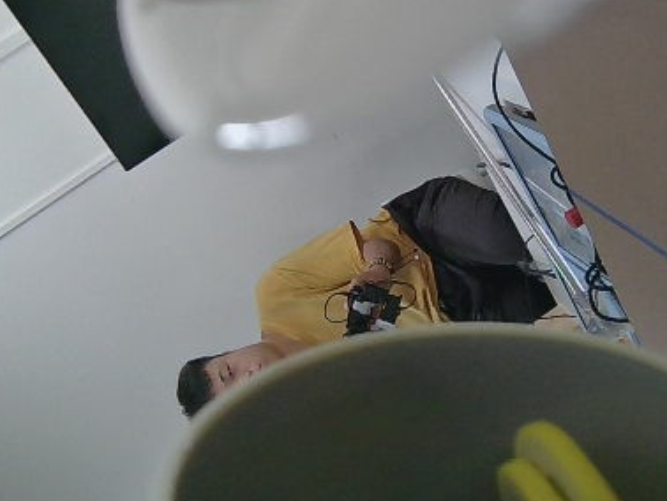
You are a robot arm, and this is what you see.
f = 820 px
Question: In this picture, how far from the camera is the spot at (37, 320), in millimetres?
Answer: 2805 millimetres

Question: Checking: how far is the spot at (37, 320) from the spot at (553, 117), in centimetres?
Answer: 240.1 centimetres

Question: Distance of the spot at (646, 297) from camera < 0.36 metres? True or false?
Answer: False

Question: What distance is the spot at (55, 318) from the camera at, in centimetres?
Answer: 281.4 centimetres

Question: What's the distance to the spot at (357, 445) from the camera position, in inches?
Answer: 5.7 inches

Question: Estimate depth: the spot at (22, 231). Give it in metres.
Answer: 2.690 metres

